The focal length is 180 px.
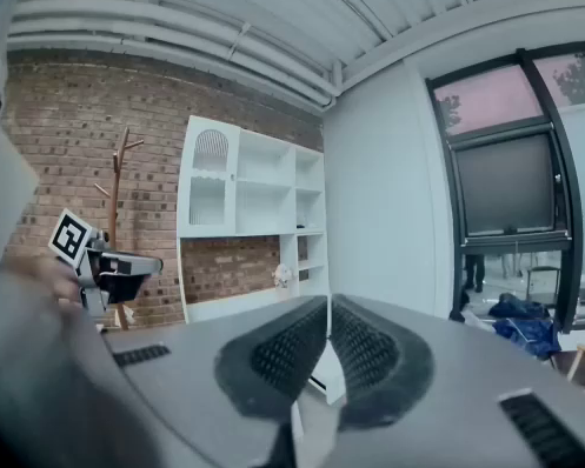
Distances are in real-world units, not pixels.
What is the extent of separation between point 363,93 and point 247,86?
43.05 inches

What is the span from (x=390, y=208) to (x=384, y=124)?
72.9 cm

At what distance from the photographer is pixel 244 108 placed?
1.296m

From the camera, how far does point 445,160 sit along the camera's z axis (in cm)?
97.5

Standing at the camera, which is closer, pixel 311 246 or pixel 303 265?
pixel 303 265

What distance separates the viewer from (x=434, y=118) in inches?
35.98

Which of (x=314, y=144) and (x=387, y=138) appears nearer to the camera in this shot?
(x=387, y=138)

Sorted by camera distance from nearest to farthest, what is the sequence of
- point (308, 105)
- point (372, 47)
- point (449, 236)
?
1. point (449, 236)
2. point (372, 47)
3. point (308, 105)

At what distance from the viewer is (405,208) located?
110.8 cm

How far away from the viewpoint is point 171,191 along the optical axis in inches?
42.25

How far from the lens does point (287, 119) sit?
153.4 centimetres

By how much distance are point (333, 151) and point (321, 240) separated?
967 millimetres

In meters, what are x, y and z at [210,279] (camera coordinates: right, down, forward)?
(-0.575, 0.319, 1.226)

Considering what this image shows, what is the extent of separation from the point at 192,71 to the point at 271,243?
5.120ft

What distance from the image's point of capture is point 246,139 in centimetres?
109.9

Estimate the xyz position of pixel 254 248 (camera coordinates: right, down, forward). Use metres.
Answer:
(-0.291, 0.115, 1.400)

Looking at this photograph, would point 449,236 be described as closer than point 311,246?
Yes

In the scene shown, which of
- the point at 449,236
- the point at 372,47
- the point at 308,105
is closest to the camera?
the point at 449,236

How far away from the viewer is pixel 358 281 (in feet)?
4.976

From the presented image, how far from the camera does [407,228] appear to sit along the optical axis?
1109mm

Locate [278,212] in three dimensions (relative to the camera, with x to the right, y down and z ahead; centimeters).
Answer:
(-11.1, -16.6, 138.0)

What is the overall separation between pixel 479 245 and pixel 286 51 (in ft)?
7.746

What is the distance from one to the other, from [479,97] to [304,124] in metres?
1.681
